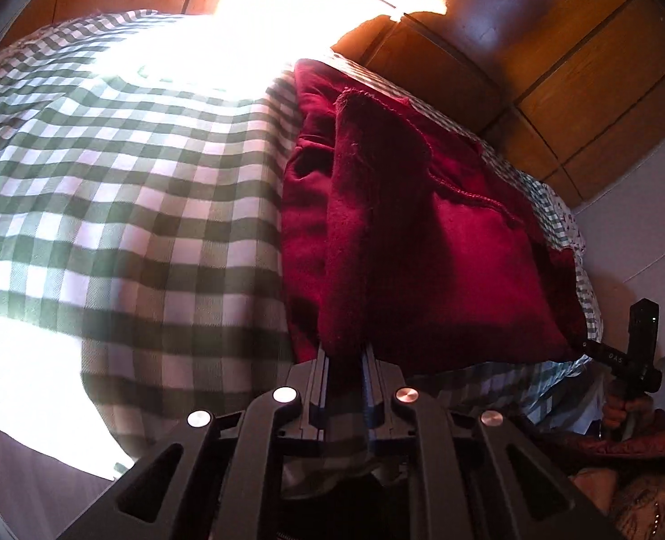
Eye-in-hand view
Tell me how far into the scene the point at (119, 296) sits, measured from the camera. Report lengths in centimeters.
Estimated at 10cm.
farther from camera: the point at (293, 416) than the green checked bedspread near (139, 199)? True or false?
False
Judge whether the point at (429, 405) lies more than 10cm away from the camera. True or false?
False
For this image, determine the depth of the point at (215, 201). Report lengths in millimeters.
Depth: 155mm.
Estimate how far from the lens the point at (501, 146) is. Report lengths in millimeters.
Close to 633mm.
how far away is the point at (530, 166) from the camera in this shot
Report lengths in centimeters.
Estimated at 68cm.
